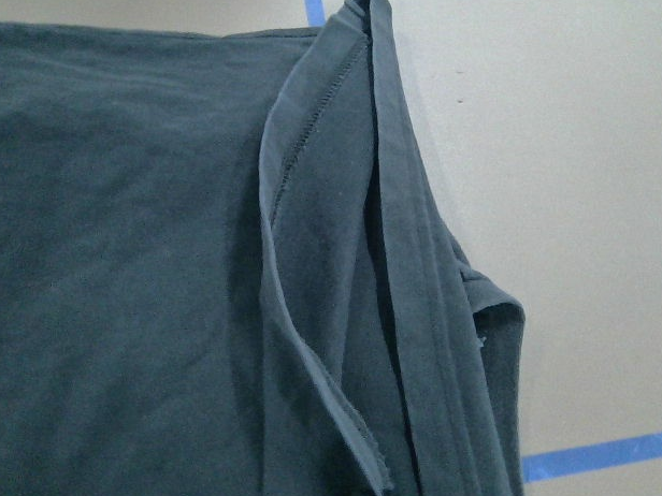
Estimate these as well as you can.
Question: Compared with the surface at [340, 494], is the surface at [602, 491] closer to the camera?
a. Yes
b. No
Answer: b

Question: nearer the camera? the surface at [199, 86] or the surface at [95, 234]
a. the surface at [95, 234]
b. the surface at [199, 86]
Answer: a

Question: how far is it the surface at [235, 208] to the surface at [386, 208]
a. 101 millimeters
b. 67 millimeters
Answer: b

